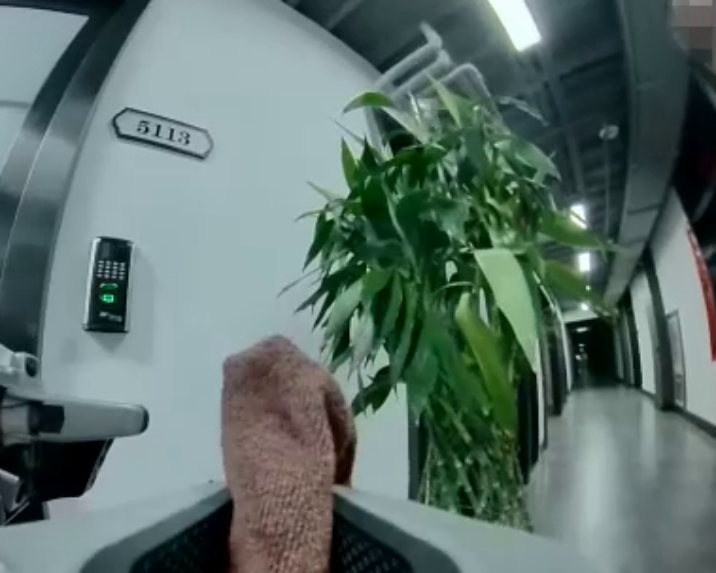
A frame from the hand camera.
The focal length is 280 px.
Operator: Judging from the image, how far is the plant seen at (456, 280) from point (271, 451), in centimetres? Digits only.
Robot: 43.1
Operator: Which is at less depth: point (271, 451) or point (412, 208)?
Robot: point (271, 451)
Operator: i need the depth for point (371, 469)
Measure in centimetres. Digits only.
Robot: 83.9
Operator: need distance point (114, 210) to point (116, 159)
Measure in centimetres. Digits only.
Robot: 14.3
